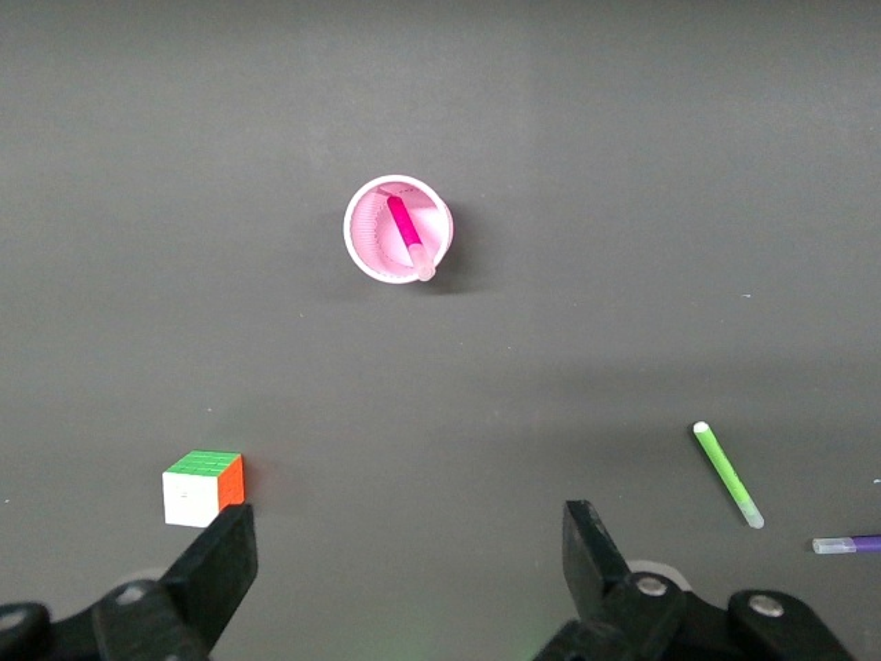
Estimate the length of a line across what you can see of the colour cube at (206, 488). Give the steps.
Actual size ≈ 8.1 cm
Opposite edges: (163, 488), (242, 488)
Apparent size = 242 − 163 = 79 px
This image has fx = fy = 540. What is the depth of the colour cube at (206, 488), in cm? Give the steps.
Distance = focal length × actual size / apparent size = 540 × 8.1 / 79 = 55.4 cm
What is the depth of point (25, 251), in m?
0.584
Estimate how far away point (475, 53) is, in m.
0.502
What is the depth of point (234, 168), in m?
0.544
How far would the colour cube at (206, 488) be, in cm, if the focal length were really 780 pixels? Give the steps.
Distance = focal length × actual size / apparent size = 780 × 8.1 / 79 = 80.0 cm
